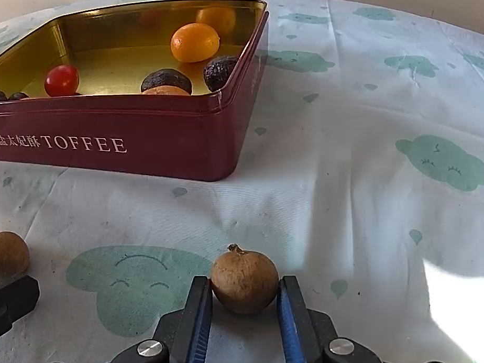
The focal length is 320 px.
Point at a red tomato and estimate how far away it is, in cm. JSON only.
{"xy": [63, 79], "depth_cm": 21.7}
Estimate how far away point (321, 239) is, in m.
0.143
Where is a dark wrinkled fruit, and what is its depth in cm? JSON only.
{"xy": [165, 77], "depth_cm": 18.6}
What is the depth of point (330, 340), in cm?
8.0
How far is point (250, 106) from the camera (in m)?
0.197
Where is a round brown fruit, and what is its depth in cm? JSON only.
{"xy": [243, 278], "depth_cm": 10.9}
